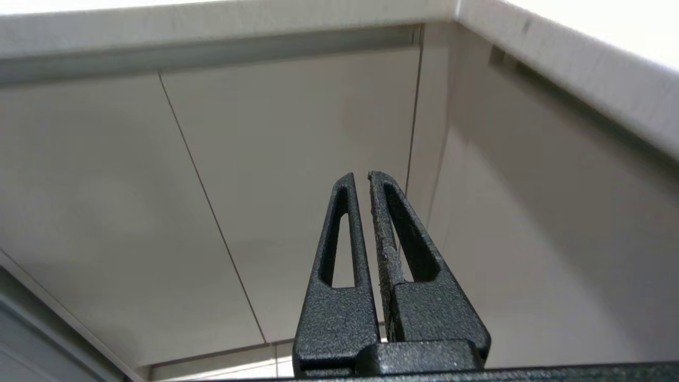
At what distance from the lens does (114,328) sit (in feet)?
2.208

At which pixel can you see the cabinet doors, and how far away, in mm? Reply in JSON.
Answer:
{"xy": [296, 185], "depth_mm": 520}

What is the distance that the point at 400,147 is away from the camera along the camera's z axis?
508 millimetres

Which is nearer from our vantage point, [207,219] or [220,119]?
[220,119]

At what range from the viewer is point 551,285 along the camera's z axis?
0.331m

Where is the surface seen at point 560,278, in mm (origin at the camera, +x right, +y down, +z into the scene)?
(204, 79, 316)

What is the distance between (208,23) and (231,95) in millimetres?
86

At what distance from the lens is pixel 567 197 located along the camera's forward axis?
289mm

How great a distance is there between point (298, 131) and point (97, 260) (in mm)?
400

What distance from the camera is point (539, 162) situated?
0.316 metres

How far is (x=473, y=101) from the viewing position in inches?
16.15

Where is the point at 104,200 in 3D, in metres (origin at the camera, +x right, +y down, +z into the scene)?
(-0.337, 0.010, 0.480)

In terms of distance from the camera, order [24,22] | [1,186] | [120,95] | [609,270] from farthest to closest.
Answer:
[1,186] > [120,95] > [24,22] > [609,270]

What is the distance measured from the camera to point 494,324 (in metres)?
0.459

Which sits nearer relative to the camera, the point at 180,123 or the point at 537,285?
the point at 537,285

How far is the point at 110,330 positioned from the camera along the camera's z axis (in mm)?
676

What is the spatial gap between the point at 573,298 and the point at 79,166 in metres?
0.579

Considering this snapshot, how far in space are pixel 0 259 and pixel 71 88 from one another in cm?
34.0
